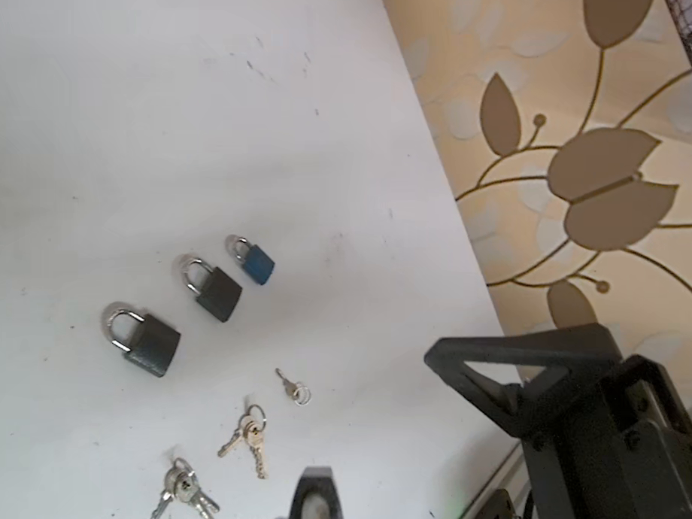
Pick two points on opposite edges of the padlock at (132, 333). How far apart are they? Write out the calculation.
Real size ≈ 5.1 cm
Edges: (105, 318), (173, 356)
Size in pixels = √((173 − 105)² + (356 − 318)²) = 78 px
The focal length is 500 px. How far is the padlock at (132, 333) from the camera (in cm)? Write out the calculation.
Distance = focal length × real size ÷ size in pixels = 500 × 5.1 ÷ 78 = 32.7 cm
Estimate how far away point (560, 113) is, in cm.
68.7
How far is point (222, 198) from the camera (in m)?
0.436
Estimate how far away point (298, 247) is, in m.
0.483
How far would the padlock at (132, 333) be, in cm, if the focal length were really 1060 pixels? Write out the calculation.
Distance = focal length × real size ÷ size in pixels = 1060 × 5.1 ÷ 78 = 69.3 cm
